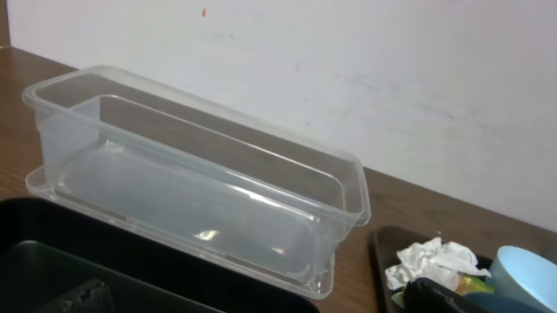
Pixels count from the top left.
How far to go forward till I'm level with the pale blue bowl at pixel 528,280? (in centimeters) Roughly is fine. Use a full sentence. The pale blue bowl at pixel 528,280 lies ahead of the gripper tips, along the gripper axis, by 22 centimeters.
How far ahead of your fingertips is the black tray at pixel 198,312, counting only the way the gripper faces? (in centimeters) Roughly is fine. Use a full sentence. In the gripper's forward direction, the gap from the tips to the black tray at pixel 198,312 measures 12 centimeters.
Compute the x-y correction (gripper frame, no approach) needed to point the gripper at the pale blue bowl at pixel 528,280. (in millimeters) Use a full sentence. To center the pale blue bowl at pixel 528,280 on the tool axis, the gripper moves 322 millimeters right and 201 millimeters down.
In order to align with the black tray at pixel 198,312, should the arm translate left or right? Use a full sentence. In this image, the black tray at pixel 198,312 sits on the gripper's left.
